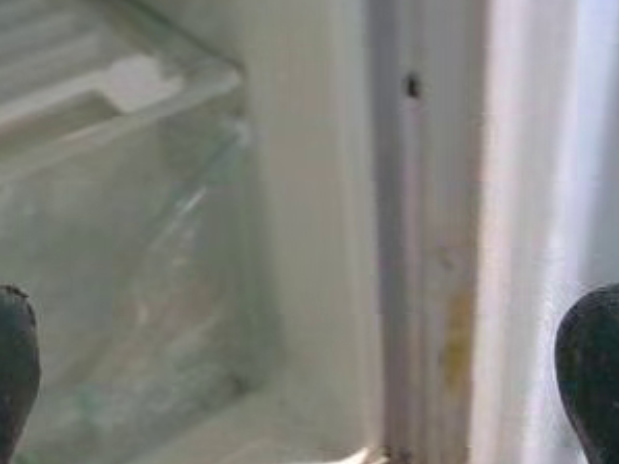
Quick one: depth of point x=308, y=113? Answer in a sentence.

Point x=308, y=113 sits about 38.6cm away.

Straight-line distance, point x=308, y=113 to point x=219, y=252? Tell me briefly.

approx 12.1cm

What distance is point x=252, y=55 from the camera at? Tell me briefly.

40.0cm or so.

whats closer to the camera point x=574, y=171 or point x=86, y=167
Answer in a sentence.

Point x=574, y=171 is closest.

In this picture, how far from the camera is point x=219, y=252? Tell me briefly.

47.4cm or so.

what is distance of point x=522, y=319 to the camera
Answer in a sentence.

The depth is 27.7cm.

